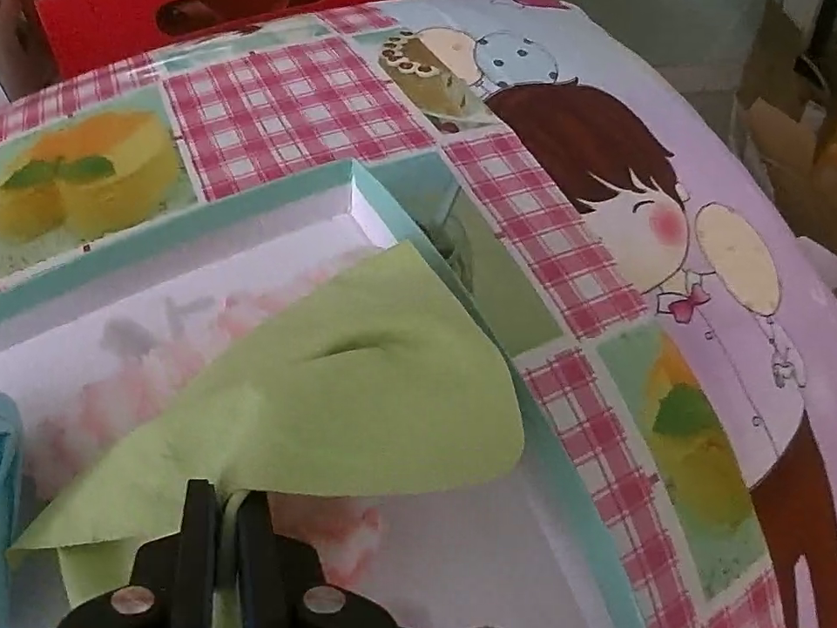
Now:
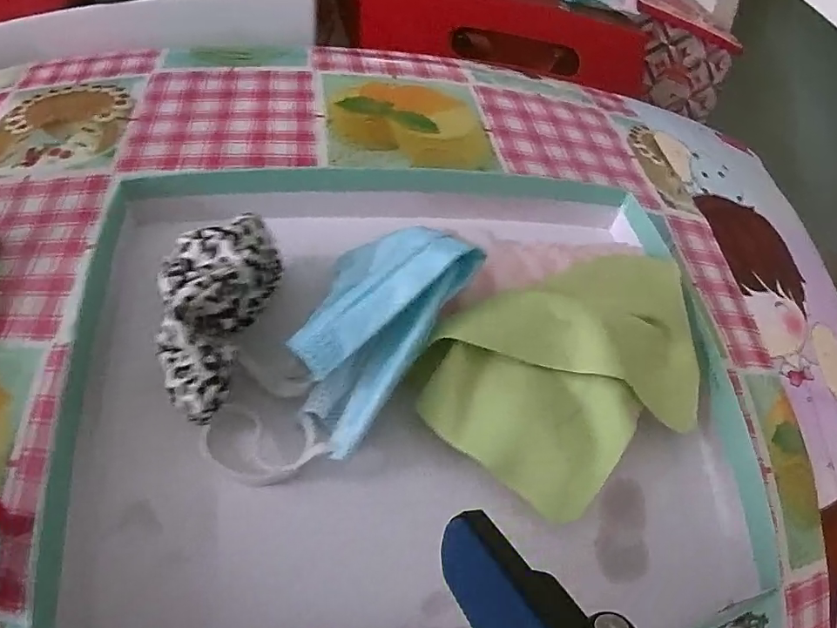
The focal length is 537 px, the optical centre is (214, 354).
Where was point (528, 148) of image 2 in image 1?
[232, 139]
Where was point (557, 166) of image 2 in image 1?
[274, 148]
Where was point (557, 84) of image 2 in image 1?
[284, 25]
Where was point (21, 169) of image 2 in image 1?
out of view
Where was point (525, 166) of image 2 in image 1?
[226, 170]
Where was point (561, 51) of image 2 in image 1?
out of view
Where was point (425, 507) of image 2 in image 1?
out of view
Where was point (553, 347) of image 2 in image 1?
hidden
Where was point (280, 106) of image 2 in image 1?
out of view
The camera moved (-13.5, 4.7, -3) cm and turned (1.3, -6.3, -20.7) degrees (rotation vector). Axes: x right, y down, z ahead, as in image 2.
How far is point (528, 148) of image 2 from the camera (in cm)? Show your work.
Match in image 1: (232, 139)
Lens distortion: too large to triangulate
Depth by eye ≈ 29.8 cm
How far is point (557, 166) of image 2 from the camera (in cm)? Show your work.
Match in image 1: (274, 148)
Lens distortion: too large to triangulate
Depth by eye ≈ 28.6 cm
